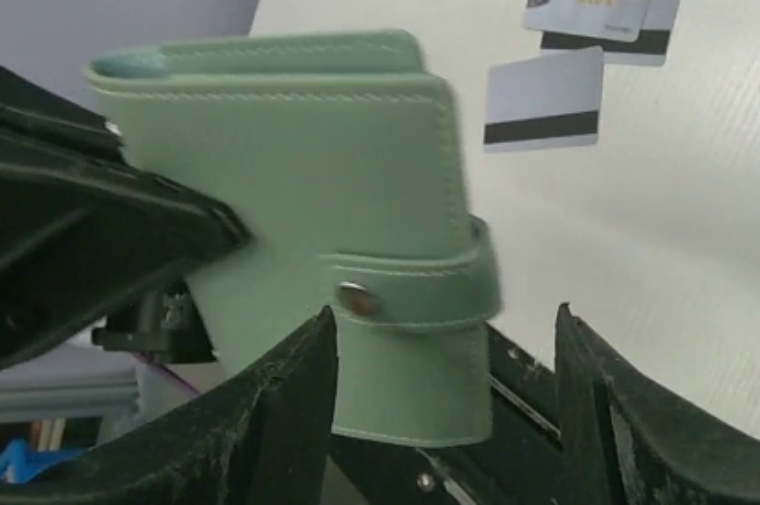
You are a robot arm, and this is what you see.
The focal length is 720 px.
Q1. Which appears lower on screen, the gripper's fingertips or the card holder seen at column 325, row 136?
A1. The gripper's fingertips.

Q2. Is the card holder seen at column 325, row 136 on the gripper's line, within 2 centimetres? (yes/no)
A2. No.

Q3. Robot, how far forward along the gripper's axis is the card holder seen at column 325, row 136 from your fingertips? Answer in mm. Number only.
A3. 24

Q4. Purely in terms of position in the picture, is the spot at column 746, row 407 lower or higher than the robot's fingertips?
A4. Lower.

